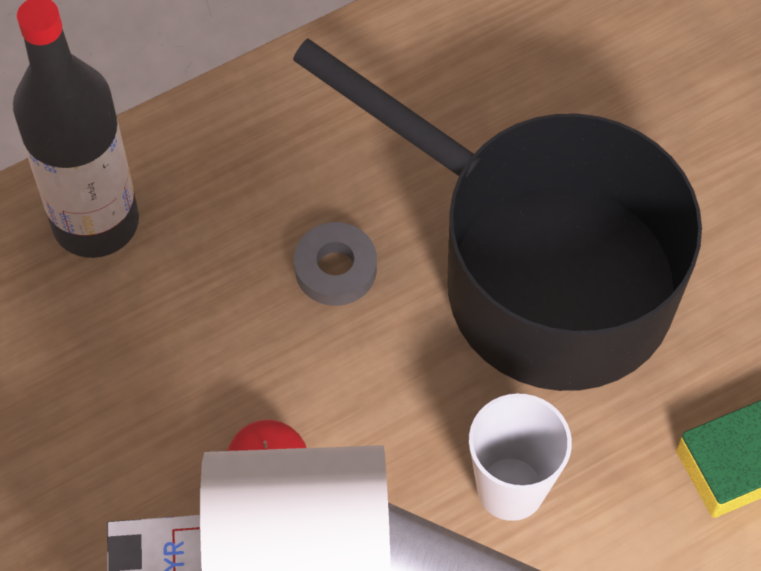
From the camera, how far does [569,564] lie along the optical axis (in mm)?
1419

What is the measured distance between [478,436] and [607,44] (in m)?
0.44

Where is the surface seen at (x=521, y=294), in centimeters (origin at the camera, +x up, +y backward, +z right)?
(-0.7, -152.2, 11.9)

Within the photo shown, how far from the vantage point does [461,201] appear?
148.1 cm

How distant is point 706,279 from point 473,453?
0.30 metres

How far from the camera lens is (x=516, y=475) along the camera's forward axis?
1448 mm

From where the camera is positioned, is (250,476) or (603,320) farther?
(603,320)

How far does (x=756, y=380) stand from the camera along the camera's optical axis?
4.895ft

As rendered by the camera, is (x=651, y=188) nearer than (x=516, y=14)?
Yes

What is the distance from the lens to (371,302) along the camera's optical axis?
1.52 meters

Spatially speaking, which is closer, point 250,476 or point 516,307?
point 250,476

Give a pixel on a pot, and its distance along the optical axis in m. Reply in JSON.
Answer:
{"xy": [553, 237], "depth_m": 1.547}

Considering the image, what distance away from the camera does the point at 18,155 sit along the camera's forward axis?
7.775ft

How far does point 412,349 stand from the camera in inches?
59.17

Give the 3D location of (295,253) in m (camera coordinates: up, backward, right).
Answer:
(0.027, -1.522, -0.072)

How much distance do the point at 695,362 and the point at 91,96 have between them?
540 mm

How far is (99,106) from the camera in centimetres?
137.6

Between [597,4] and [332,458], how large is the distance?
34.62 inches
